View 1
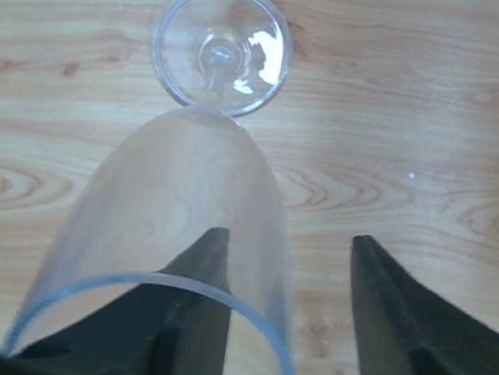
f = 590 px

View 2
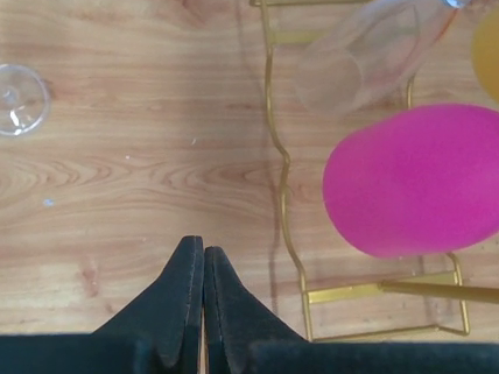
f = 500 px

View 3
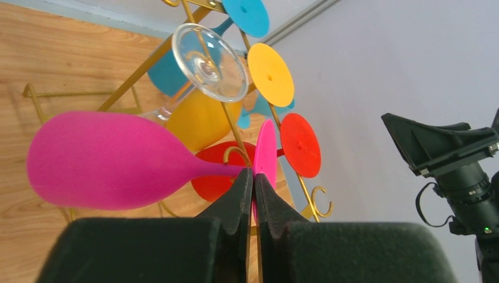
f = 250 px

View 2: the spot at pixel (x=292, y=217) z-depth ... 488 mm
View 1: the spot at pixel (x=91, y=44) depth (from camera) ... 295 mm
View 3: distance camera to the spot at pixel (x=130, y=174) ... 168 mm
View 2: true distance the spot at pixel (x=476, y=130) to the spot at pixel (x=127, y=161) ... 313 mm
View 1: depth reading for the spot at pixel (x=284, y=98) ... 301 mm
